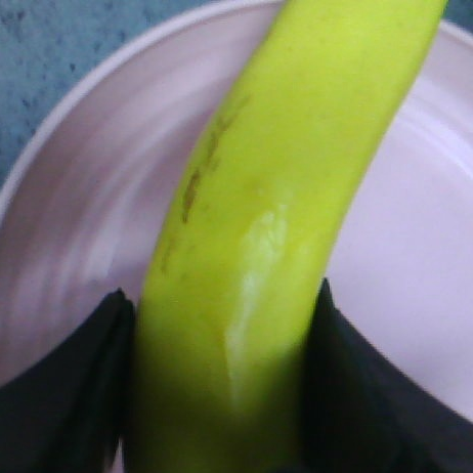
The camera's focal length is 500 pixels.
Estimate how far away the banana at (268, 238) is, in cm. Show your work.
Real size ~ 3.7 cm
Edge pixels: (170, 207), (328, 258)
Size in the image = sqrt((328 - 170)**2 + (258 - 207)**2) = 166 px
Distance = focal length * real size / size in the image = 500 * 3.7 / 166 = 11.1 cm
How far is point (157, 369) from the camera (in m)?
0.106
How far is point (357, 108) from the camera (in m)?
0.115
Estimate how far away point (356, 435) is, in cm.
8.5
